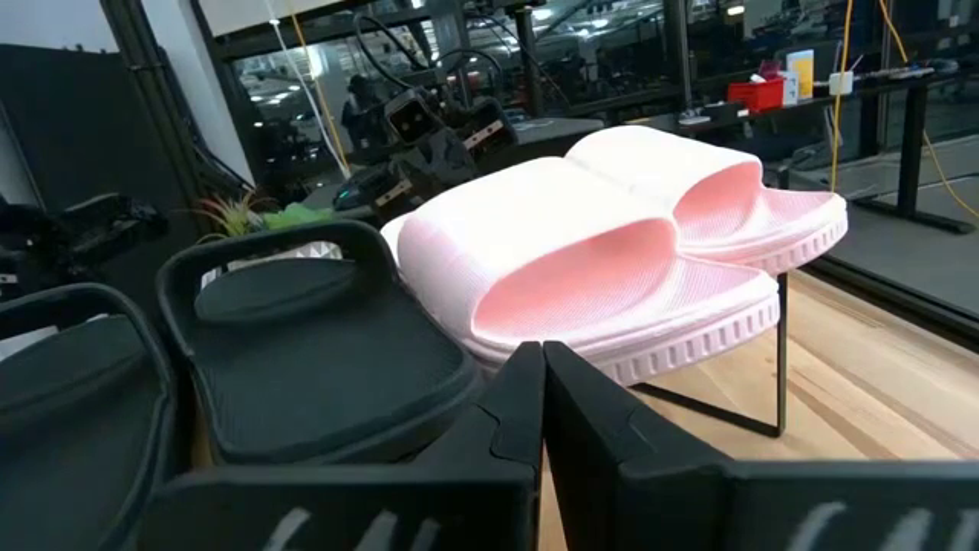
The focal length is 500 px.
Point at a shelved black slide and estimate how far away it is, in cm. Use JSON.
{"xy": [338, 381], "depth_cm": 14.9}
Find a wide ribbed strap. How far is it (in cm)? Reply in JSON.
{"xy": [536, 207], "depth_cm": 19.0}
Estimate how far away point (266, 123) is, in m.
3.615
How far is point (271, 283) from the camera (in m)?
0.266
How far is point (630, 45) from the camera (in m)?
3.935
